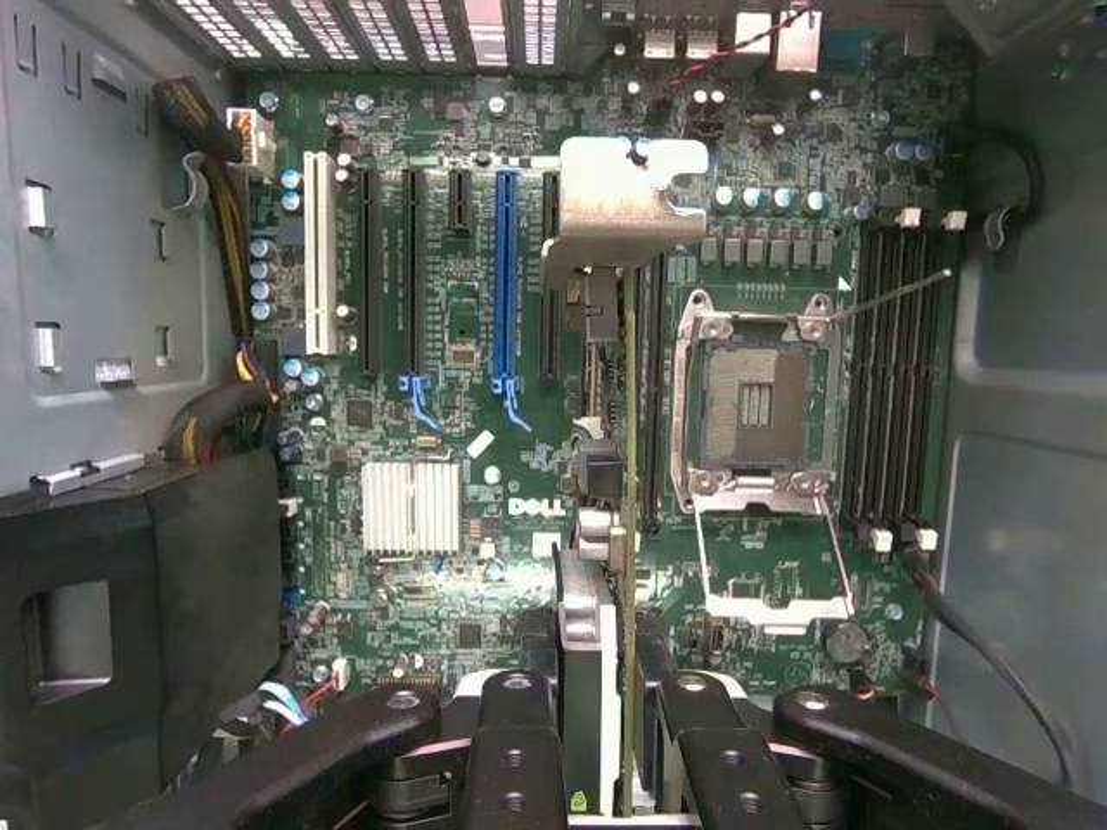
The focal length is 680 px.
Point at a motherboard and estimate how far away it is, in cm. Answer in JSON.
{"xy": [447, 388], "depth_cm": 31.3}
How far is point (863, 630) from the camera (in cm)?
32.6
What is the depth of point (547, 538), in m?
0.32
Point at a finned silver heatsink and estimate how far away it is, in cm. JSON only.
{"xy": [409, 497], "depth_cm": 31.6}
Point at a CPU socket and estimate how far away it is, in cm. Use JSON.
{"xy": [755, 376], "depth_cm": 31.3}
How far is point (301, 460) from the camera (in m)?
0.32
